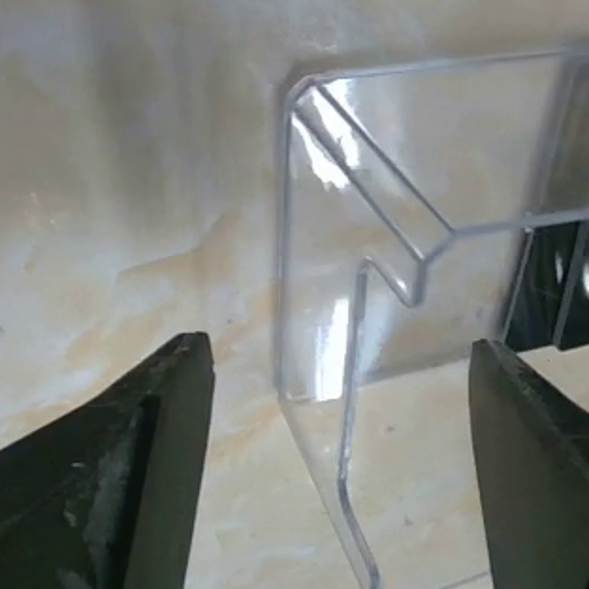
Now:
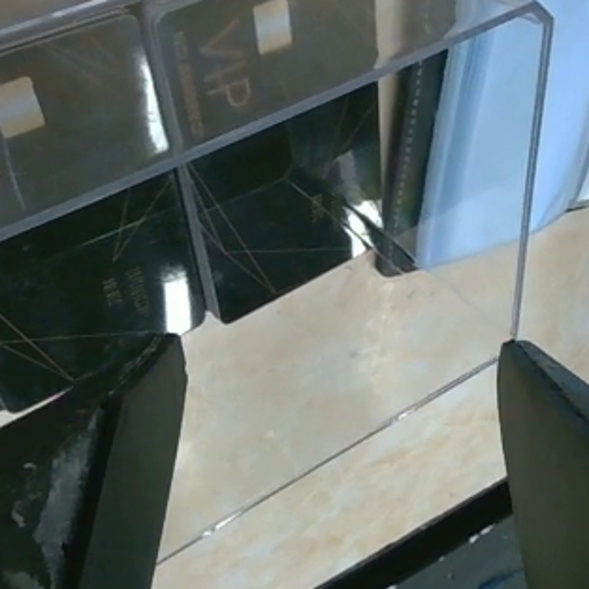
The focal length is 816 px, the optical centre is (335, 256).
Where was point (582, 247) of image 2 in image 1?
out of view
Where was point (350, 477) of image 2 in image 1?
out of view
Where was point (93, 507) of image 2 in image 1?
on the gripper
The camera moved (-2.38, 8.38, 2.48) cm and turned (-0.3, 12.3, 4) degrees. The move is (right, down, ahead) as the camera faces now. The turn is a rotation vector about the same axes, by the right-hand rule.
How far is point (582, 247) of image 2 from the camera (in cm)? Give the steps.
In image 1: out of view, so can't triangulate
Depth by eye ≈ 33.2 cm
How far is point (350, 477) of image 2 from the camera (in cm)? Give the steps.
In image 1: out of view, so can't triangulate
Depth by eye ≈ 32.2 cm
